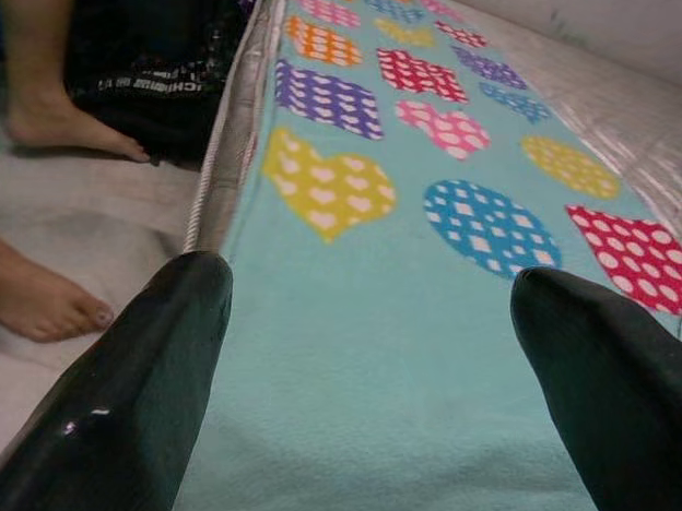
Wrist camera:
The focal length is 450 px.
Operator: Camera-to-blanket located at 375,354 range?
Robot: ~23.5 cm
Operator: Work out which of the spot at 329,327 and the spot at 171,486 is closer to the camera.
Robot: the spot at 171,486
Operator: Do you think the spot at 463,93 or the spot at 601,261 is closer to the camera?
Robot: the spot at 601,261
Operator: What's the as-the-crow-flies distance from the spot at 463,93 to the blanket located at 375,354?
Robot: ~50.9 cm
